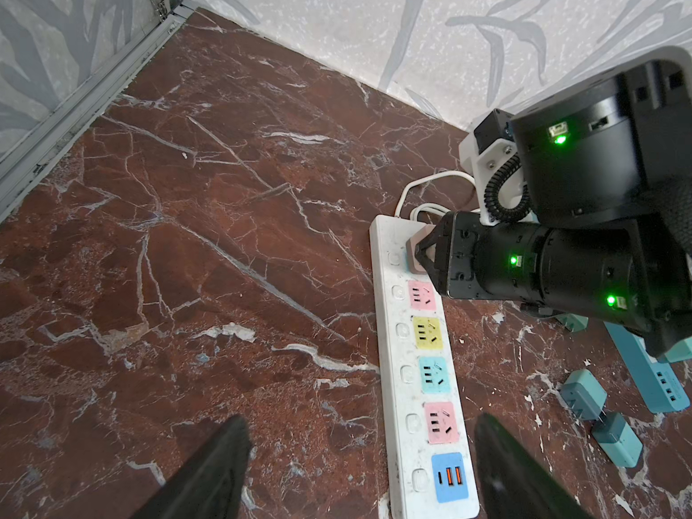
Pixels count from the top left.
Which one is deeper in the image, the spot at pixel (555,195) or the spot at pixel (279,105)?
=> The spot at pixel (279,105).
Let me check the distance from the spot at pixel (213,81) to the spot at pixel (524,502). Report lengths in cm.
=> 53.1 centimeters.
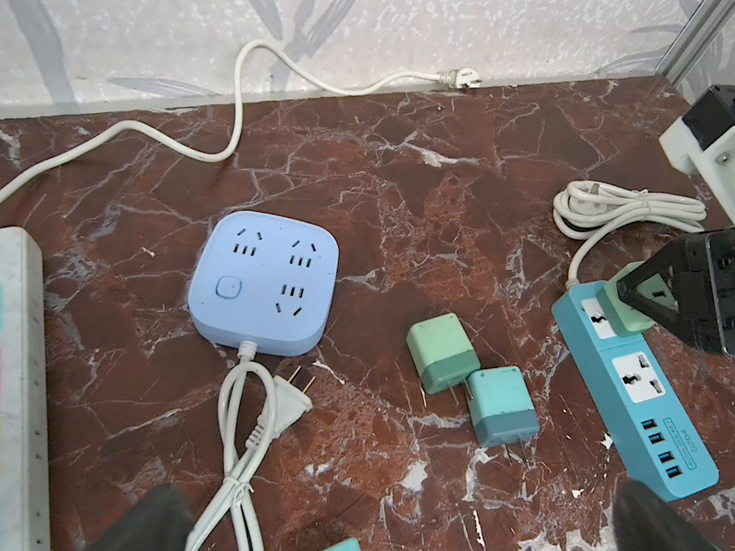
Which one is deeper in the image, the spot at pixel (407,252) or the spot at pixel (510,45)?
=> The spot at pixel (510,45).
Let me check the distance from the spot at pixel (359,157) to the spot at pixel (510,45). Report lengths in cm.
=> 27.8 centimeters.
